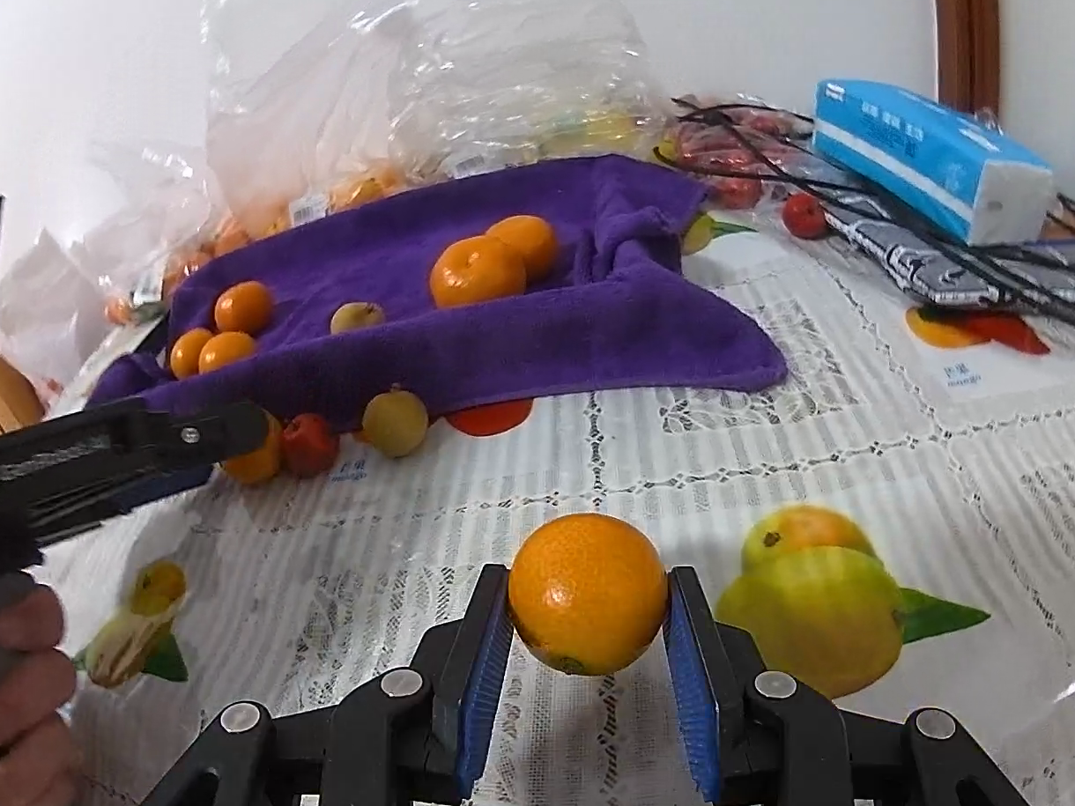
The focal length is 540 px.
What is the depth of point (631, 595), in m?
0.100
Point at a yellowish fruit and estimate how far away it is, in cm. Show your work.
Position in the image: (396, 422)
Opposite edges: (376, 450), (415, 396)
Size in the image = sqrt((415 - 376)^2 + (450 - 396)^2) = 67 px
True size ≈ 2.5 cm
Depth = focal length * true size / size in the image = 540 * 2.5 / 67 = 20.1 cm
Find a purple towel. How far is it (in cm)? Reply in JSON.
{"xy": [579, 338], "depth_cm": 19.6}
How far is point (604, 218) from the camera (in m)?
0.251
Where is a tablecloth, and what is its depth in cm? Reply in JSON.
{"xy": [843, 417], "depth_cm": 17.7}
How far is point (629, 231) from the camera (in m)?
0.216
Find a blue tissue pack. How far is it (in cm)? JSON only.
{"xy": [931, 153], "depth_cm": 22.6}
